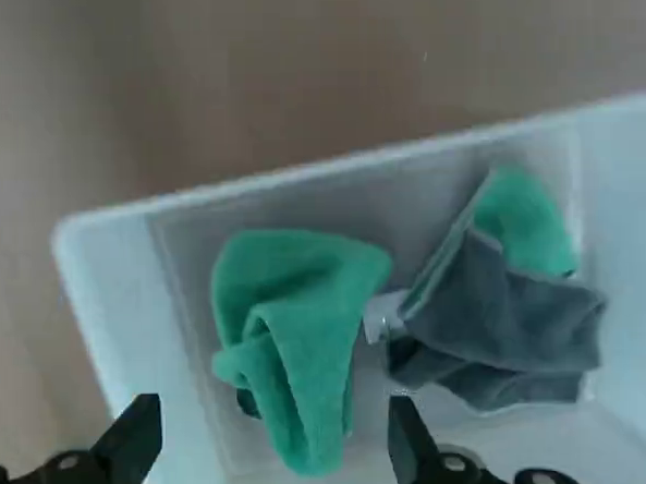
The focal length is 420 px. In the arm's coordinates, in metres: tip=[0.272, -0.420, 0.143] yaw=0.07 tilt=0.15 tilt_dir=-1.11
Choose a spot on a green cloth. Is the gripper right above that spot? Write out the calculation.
Green cloth: at (297, 338)
Where the gripper would land: (278, 311)
Gap right in the picture ≈ 0.011 m
Gap up in the picture ≈ -0.016 m
Picture right, in the arm's axes = (cos(yaw), sin(yaw)) = (cos(0.07), sin(0.07)) = (0.998, 0.070)
Picture up, in the arm's axes = (-sin(yaw), cos(yaw)) = (-0.070, 0.998)
Move = gap right * picture right + gap up * picture up = 0.011 * (0.998, 0.070) + (-0.016) * (-0.070, 0.998) = (0.012, -0.015) m
Target = tip + move = (0.272, -0.420) + (0.012, -0.015) = (0.284, -0.435) m
Length of the move = sqrt(0.012^2 + (-0.015)^2) = 0.019 m
Lined up (within 0.02 m)? 0.019 < 0.02, so yes
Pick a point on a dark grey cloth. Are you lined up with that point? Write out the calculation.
Dark grey cloth: at (506, 326)
Where the gripper would land: (278, 311)
Gap right in the picture ≈ 0.140 m
Gap up in the picture ≈ -0.015 m
Picture right, in the arm's axes = (cos(yaw), sin(yaw)) = (cos(0.07), sin(0.07)) = (0.998, 0.070)
Picture up, in the arm's axes = (-sin(yaw), cos(yaw)) = (-0.070, 0.998)
Move = gap right * picture right + gap up * picture up = 0.140 * (0.998, 0.070) + (-0.015) * (-0.070, 0.998) = (0.141, -0.005) m
Target = tip + move = (0.272, -0.420) + (0.141, -0.005) = (0.413, -0.425) m
Length of the move = sqrt(0.141^2 + (-0.005)^2) = 0.141 m
Lined up (within 0.02 m)? 0.141 >= 0.02, so no
